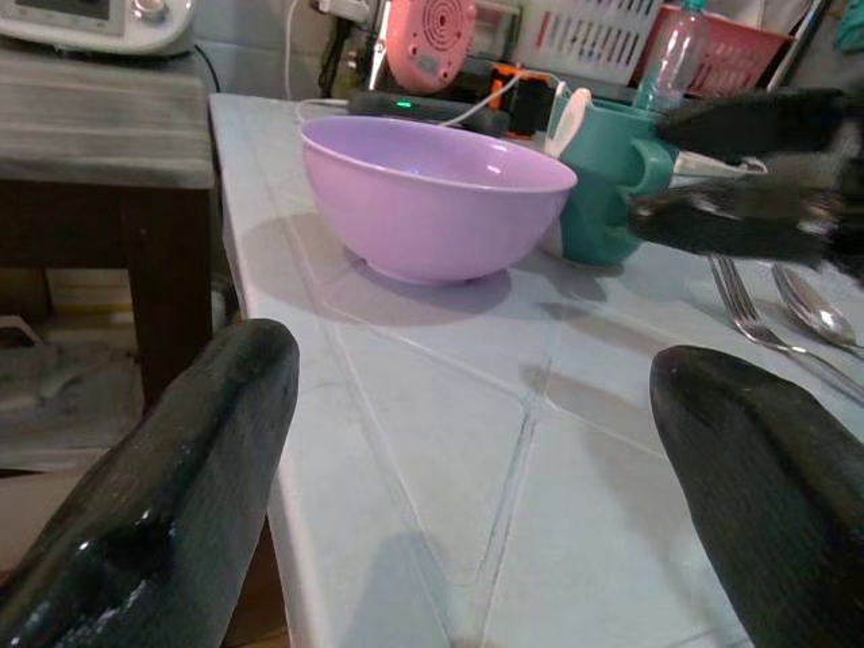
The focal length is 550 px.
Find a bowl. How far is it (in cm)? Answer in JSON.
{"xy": [439, 205], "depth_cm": 21.8}
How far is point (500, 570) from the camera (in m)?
0.15
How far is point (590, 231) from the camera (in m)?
0.32
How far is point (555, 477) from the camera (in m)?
0.18
